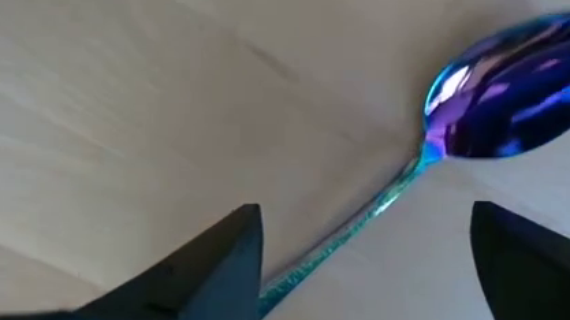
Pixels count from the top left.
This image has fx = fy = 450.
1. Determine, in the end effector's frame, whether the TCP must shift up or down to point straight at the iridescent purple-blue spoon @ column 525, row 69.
It's up.
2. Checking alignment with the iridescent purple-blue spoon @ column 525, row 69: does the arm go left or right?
Pretty sure it's right.
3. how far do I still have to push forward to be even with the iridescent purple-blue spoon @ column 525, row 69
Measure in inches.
0.8 inches.
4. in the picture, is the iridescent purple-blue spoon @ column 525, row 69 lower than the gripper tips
No.
